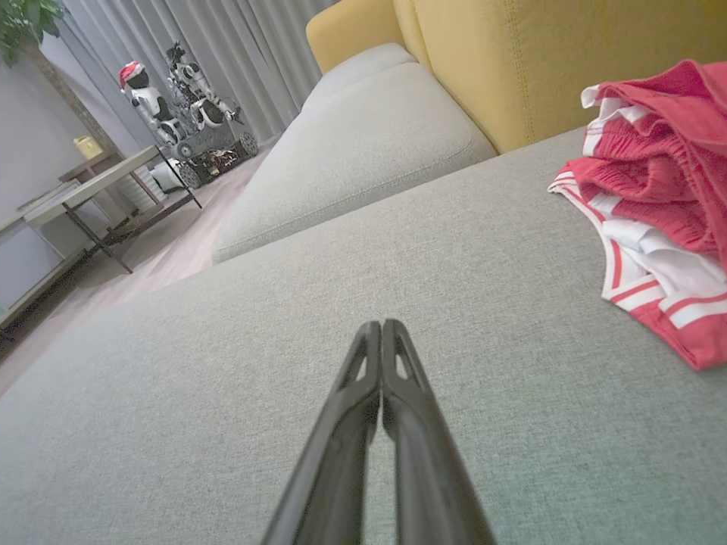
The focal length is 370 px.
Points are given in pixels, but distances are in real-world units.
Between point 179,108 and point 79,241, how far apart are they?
59.13 inches

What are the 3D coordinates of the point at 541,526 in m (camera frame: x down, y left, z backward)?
(0.104, -0.073, -0.140)

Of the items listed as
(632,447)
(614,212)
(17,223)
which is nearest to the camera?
(632,447)

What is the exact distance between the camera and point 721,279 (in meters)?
0.17

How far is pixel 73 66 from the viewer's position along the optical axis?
3.27 metres

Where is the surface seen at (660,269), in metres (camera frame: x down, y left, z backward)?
(-0.002, -0.158, -0.190)

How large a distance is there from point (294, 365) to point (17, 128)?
11.689 feet

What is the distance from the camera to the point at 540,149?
1.305 ft

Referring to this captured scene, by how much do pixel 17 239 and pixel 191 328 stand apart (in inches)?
98.38

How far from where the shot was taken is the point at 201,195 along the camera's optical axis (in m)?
2.96

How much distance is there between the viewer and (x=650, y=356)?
0.17 m

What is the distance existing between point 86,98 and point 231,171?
1.43 meters

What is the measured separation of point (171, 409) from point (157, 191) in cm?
355.0

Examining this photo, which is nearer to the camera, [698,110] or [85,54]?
[698,110]

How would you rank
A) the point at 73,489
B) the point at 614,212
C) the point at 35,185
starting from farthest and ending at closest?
the point at 35,185, the point at 73,489, the point at 614,212

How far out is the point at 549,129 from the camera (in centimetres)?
51.8

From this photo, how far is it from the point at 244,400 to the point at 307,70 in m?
3.75

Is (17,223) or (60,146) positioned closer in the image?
(17,223)

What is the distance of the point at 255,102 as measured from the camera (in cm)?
360.7

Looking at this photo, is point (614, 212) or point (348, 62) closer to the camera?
point (614, 212)

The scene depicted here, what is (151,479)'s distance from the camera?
0.24 metres

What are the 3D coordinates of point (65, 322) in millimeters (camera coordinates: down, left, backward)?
(252, 1512, -1901)

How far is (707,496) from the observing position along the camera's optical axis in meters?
0.12
